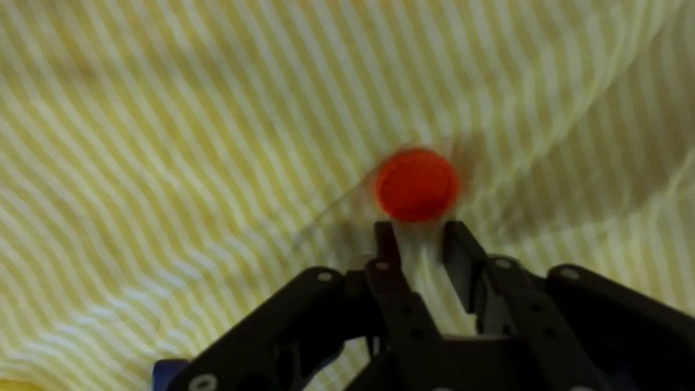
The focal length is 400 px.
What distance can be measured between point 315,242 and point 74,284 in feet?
0.34

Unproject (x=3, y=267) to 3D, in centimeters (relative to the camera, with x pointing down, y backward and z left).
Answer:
(2.8, -16.3, 14.2)

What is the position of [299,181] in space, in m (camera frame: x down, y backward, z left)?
(-0.007, -0.157, 0.020)

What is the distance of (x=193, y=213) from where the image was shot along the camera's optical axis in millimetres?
161

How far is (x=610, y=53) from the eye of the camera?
140 mm

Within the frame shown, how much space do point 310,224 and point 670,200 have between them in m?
0.14

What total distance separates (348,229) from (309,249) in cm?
1.9

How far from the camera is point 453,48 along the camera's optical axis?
0.458ft

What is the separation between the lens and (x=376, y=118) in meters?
0.15

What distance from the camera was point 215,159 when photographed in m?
0.15

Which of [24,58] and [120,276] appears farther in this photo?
[120,276]

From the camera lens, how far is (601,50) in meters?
0.14

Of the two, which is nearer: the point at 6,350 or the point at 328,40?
the point at 328,40

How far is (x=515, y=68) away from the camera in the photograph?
0.14 m

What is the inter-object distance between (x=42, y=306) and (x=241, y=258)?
0.283 feet

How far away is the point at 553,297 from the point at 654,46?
0.331 ft

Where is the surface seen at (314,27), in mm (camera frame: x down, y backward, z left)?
(-59, -137, 12)

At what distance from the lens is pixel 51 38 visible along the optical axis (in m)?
0.14

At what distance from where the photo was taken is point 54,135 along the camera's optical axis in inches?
5.84

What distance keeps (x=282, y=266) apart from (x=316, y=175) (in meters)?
0.04

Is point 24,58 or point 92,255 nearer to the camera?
point 24,58
